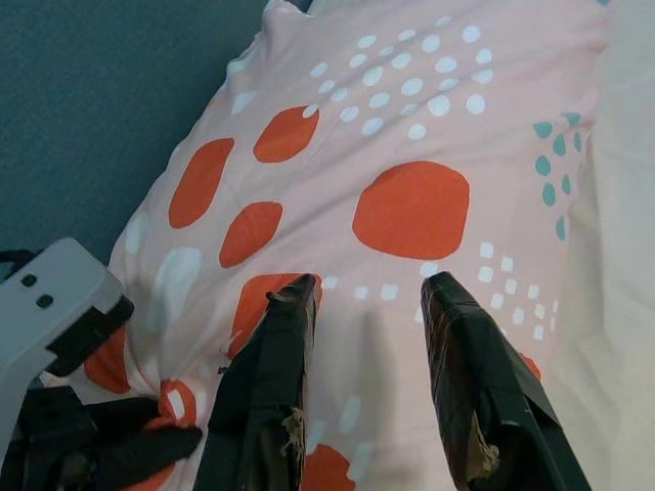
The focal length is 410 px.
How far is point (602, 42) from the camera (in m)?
0.298
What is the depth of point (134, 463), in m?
0.182
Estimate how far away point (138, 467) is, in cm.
18.2
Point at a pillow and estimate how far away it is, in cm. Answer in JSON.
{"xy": [408, 205], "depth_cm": 20.6}
